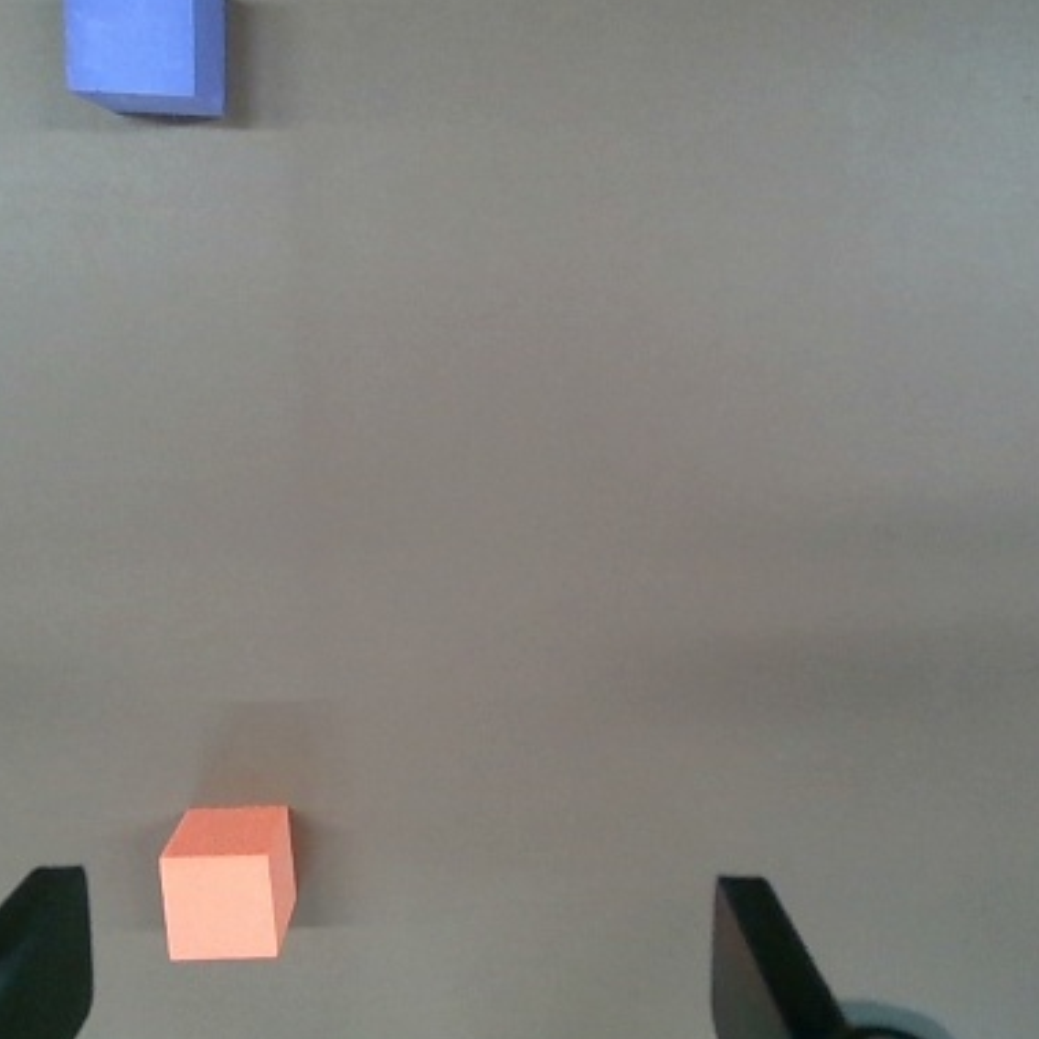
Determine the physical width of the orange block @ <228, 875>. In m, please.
0.07 m

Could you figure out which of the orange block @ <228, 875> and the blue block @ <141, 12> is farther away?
the orange block

